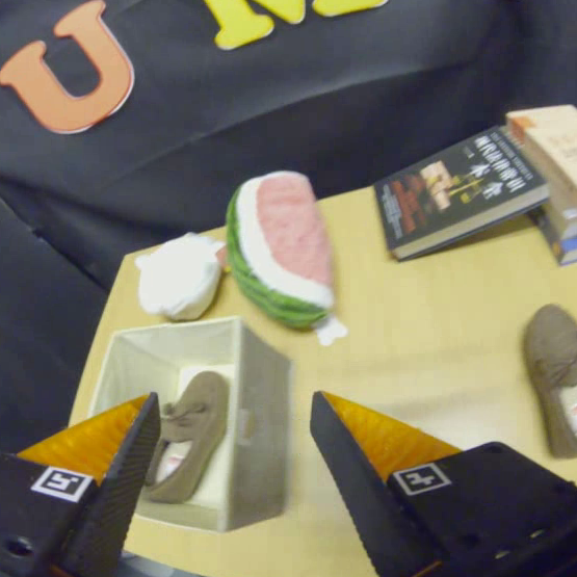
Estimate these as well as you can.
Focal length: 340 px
Prompt: Is the width of the watermelon-slice plush over 290 millimetres? Write 1 for yes and 0 for no.
Response: 0

Prompt: Getting the watermelon-slice plush to the white soft toy means moving it which way on screen, right or left?
Response: left

Prompt: Answer right or left: where is the watermelon-slice plush relative to the pale fabric storage box near (x=157, y=356) in the photo?
Response: right

Prompt: Take the pale fabric storage box near (x=157, y=356) as the reference point: in the frame, is the white soft toy up or down from it?
Response: up

Prompt: With respect to the image's vertical axis, is the watermelon-slice plush displaced down or up from the pale fabric storage box near (x=157, y=356)?
Response: up

